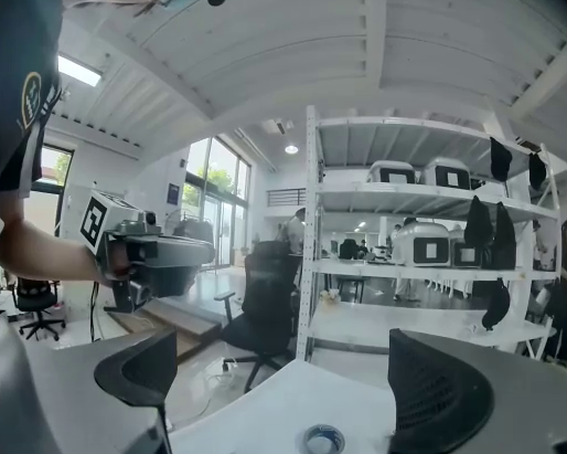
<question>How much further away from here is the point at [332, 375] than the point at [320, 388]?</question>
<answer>6.1 cm</answer>
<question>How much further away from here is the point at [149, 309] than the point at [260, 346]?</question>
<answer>66.0 cm</answer>
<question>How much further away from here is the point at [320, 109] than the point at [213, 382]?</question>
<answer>70.5 cm</answer>
